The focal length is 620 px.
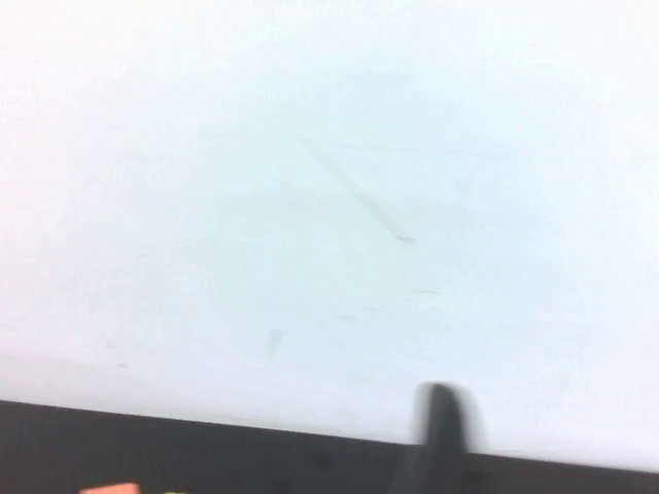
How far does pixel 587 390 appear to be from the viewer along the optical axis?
500mm

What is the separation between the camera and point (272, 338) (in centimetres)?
51.8

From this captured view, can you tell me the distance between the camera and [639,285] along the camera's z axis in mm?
474

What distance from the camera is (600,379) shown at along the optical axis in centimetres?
49.7

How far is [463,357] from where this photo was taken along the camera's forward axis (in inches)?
19.85

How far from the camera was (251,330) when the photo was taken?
51.9 cm

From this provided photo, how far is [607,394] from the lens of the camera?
49.9 centimetres

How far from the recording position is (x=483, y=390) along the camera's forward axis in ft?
1.672

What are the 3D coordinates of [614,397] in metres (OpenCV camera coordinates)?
(0.234, 0.115, 0.499)

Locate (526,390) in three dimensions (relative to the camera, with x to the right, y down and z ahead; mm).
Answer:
(167, 111, 505)

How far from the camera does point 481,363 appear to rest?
50.4 cm
